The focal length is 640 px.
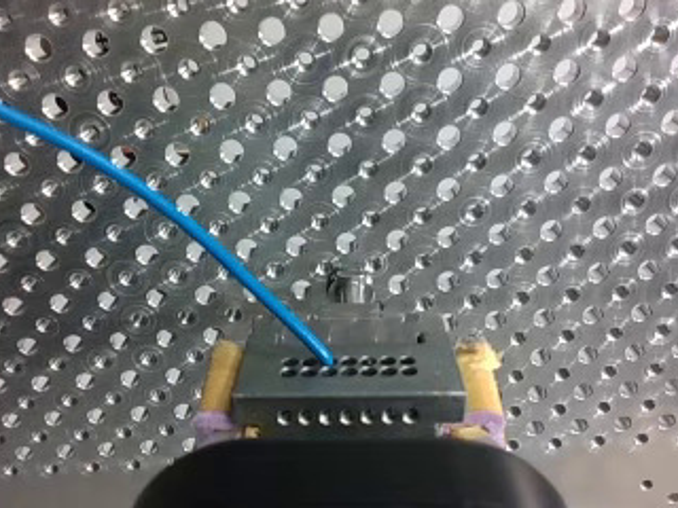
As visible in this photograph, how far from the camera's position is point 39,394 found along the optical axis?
28.8 centimetres

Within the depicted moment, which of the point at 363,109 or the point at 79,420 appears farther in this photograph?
the point at 79,420

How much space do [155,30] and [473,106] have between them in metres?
0.115

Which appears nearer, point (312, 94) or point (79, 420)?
point (312, 94)

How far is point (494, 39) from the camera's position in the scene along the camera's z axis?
0.731 feet

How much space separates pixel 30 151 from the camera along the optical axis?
24.1 cm

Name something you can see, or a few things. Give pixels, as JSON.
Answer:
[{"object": "connector", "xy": [348, 401]}]

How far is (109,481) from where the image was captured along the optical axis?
0.311 m

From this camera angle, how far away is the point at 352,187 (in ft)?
0.811

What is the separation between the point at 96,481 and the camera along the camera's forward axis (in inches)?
12.24

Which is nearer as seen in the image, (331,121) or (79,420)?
(331,121)

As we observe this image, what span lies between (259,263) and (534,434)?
0.506 ft

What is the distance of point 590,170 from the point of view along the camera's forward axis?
24.3 cm

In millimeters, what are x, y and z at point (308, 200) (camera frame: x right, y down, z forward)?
(-12, -21, 250)

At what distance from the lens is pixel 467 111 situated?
0.233 meters

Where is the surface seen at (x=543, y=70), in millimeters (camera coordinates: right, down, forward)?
(72, -65, 227)

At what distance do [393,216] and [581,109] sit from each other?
3.10 inches

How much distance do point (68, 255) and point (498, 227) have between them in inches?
6.80
